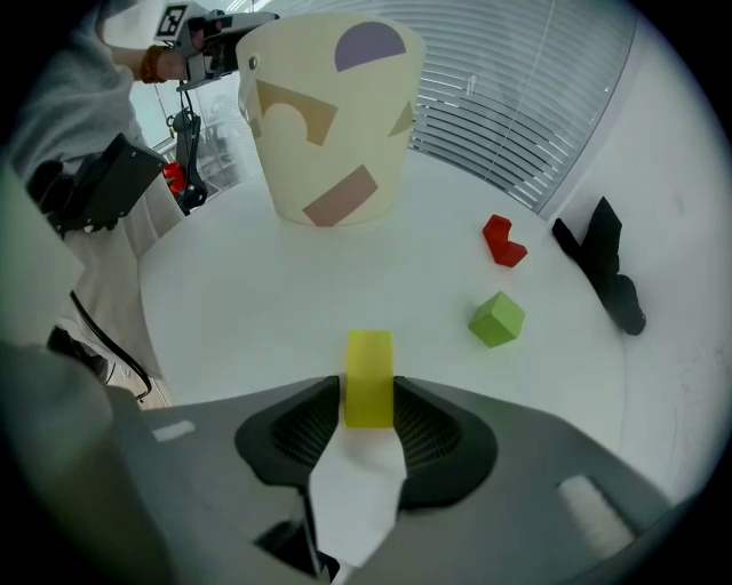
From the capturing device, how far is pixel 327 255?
0.167 metres

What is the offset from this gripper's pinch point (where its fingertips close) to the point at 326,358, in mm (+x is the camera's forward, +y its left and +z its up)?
(13, 22, 3)

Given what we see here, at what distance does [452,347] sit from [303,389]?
11.4cm

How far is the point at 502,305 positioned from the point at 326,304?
0.475 ft

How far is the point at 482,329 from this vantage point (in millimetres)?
128

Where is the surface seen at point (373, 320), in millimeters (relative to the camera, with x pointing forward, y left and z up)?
(137, -5, -25)

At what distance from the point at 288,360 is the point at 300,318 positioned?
3.4 centimetres

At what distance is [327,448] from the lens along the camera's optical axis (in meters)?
0.089

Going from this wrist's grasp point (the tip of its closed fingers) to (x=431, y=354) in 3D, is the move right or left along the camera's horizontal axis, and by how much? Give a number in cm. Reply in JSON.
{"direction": "right", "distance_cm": 5.8}

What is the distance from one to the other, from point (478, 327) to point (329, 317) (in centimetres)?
12.5

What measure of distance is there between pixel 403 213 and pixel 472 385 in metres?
0.207

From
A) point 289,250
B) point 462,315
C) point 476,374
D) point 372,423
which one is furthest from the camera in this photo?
point 289,250

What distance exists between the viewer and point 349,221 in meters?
0.186

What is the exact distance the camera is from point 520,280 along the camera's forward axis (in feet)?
0.575

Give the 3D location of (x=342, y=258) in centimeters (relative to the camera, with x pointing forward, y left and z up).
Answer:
(16.6, 2.4, 3.1)

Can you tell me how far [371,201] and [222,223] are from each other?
20.0 cm

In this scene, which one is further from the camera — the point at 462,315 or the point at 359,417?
the point at 462,315

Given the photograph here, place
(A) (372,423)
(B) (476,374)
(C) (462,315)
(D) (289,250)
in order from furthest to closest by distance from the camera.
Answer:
(D) (289,250), (C) (462,315), (B) (476,374), (A) (372,423)

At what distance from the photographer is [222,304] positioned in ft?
0.430

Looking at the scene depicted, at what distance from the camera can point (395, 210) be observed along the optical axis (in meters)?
0.214

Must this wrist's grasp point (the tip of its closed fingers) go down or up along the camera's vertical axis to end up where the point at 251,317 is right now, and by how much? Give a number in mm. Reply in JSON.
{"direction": "up", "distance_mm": 30}

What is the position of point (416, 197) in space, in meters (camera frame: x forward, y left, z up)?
(0.240, -0.076, 0.142)

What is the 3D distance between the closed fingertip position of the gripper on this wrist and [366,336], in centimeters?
2.6

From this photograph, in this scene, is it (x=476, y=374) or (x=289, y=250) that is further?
(x=289, y=250)

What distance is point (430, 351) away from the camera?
0.127 metres

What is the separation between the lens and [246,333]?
12.2 cm

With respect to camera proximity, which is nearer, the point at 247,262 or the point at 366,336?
the point at 366,336
